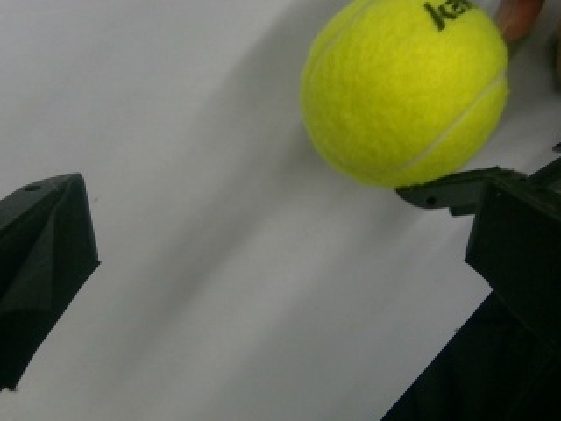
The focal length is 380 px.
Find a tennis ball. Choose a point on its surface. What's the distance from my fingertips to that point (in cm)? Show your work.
Where the fingertips would meet: at (281, 194), depth ≈ 10.8 cm
Tennis ball: at (405, 81), depth ≈ 10.7 cm
Ahead = object depth - fingertip depth = 10.7 - 10.8 = -0.1 cm
Right of the fingertips ≈ 3.5 cm
Down from the fingertips ≈ -3.2 cm
Total distance = √(ahead² + right² + down²) = √((-0.1)² + 3.5² + (-3.2)²) = 4.7 cm
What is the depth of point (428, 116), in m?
0.110
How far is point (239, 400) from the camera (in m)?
0.197
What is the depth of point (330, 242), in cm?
19.2
